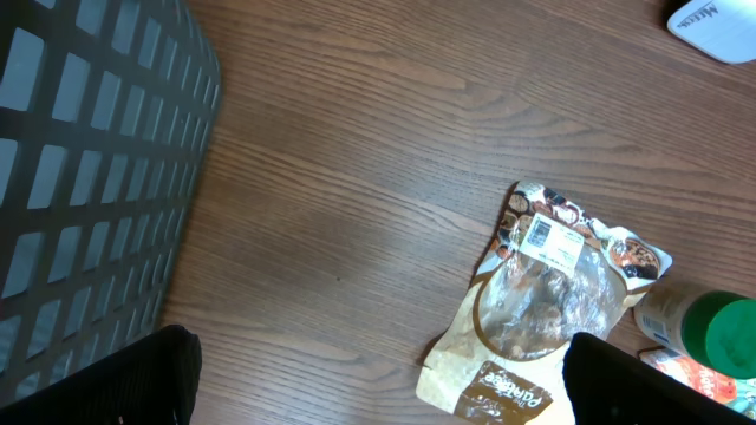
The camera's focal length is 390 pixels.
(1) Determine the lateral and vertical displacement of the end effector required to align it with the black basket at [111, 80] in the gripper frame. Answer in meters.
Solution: Go 0.126 meters left and 0.050 meters up.
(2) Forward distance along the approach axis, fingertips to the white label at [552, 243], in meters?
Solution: 0.229 meters ahead.
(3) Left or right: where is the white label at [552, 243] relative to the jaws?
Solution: Easy: right.
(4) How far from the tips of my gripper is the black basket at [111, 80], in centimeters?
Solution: The black basket at [111, 80] is 17.9 centimeters away.
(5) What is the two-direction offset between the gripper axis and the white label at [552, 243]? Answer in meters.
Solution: Shift 0.156 meters right and 0.105 meters down.
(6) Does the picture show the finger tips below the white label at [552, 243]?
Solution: Yes.
